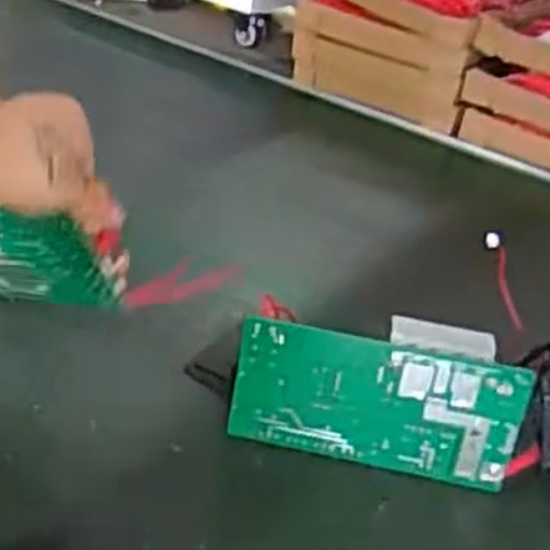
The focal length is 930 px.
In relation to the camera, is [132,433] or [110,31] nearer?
[132,433]

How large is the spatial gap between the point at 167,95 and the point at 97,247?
83.3 cm

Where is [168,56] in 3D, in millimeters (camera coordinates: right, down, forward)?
(-161, -329, 1387)

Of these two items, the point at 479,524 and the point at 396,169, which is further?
the point at 396,169

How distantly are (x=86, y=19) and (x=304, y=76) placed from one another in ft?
1.452

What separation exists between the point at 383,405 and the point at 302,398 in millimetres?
54

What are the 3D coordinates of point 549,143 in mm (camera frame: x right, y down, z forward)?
(293, -143, 1056)

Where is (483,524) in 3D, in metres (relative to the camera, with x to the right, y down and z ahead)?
(0.132, 0.161, 0.633)

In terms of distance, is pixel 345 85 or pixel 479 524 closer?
pixel 479 524

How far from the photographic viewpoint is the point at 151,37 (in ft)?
4.610

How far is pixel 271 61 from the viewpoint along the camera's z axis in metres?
1.265

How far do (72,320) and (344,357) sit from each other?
0.816ft

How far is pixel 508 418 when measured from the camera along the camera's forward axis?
643 millimetres

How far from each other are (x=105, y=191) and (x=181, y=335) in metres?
0.189

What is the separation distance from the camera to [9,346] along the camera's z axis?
0.745m

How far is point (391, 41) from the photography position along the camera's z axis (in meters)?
1.122

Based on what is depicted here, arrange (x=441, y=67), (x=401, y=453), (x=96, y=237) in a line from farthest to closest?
(x=441, y=67) > (x=401, y=453) > (x=96, y=237)

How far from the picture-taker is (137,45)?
141.7cm

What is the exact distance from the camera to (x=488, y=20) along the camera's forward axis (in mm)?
1063

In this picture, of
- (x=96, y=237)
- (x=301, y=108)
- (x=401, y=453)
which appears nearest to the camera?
(x=96, y=237)

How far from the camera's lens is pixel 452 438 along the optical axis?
654 mm

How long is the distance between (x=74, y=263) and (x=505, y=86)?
0.625m

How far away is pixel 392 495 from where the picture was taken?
2.136 feet
